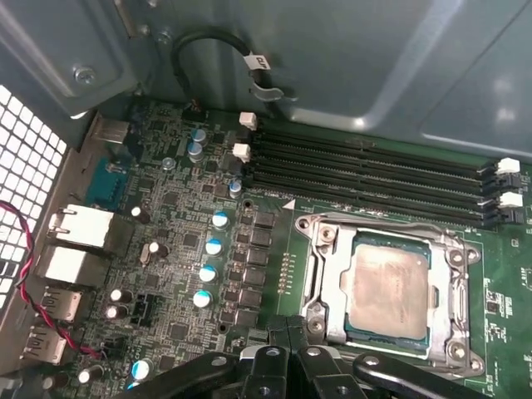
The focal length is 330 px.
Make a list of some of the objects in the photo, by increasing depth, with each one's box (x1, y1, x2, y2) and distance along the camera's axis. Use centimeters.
metal ethernet port: [21, 326, 74, 365]; 14.4 cm
metal ethernet port: [48, 204, 133, 256]; 14.8 cm
blue capacitor: [193, 290, 213, 308]; 15.9 cm
blue capacitor: [199, 264, 217, 283]; 16.3 cm
blue capacitor: [205, 238, 223, 256]; 16.7 cm
blue capacitor: [212, 211, 229, 230]; 17.2 cm
metal CPU socket bracket: [295, 213, 484, 378]; 17.3 cm
green motherboard: [53, 102, 532, 399]; 17.4 cm
black cable: [170, 27, 286, 119]; 17.5 cm
blue capacitor: [229, 180, 242, 199]; 17.9 cm
blue capacitor: [187, 142, 204, 163]; 18.4 cm
blue capacitor: [191, 129, 207, 146]; 18.7 cm
black RAM slot: [254, 161, 482, 210]; 19.1 cm
black RAM slot: [252, 147, 480, 195]; 19.3 cm
black RAM slot: [261, 131, 479, 178]; 19.5 cm

